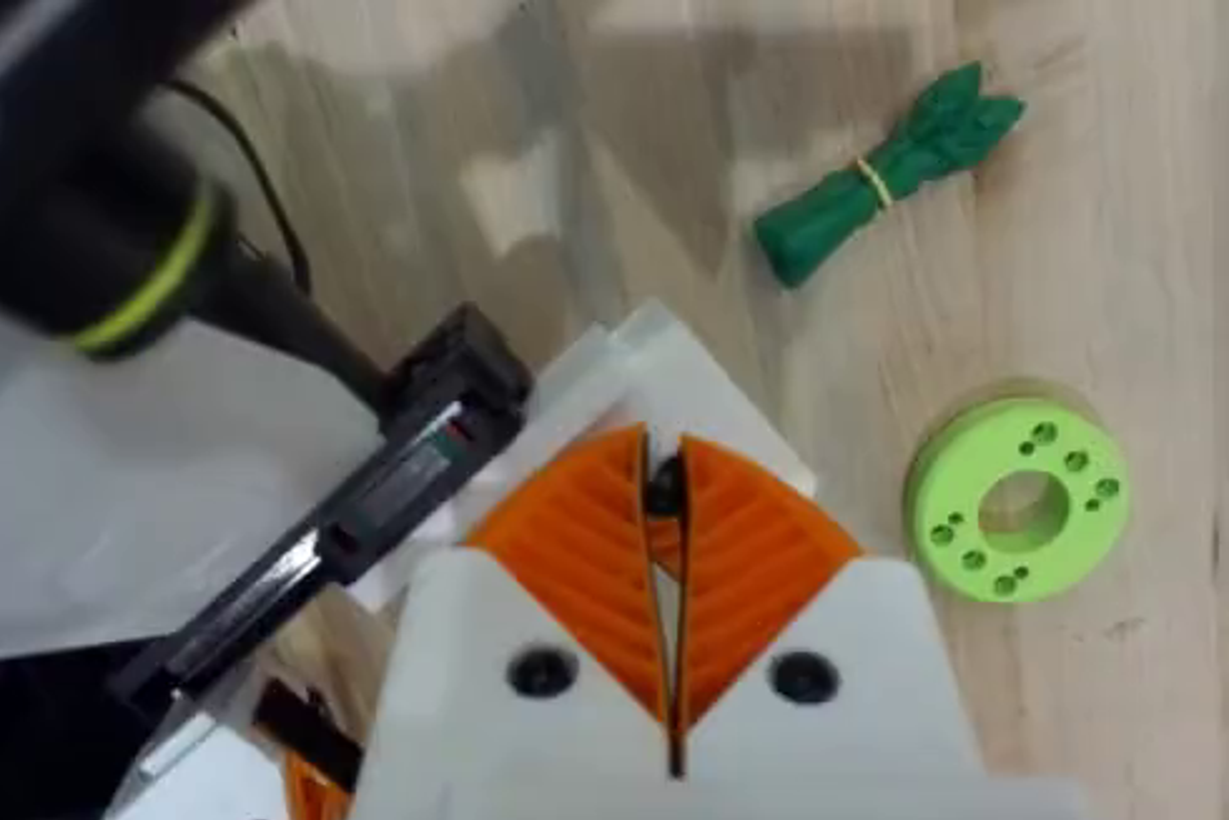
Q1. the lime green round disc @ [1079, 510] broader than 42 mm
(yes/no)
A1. yes

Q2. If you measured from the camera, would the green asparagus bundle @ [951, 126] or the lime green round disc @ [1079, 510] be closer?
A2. the green asparagus bundle

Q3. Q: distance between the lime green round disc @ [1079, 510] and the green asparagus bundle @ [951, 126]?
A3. 167 mm

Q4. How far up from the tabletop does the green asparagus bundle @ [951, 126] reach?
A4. 27 mm

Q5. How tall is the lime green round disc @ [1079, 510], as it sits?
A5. 21 mm

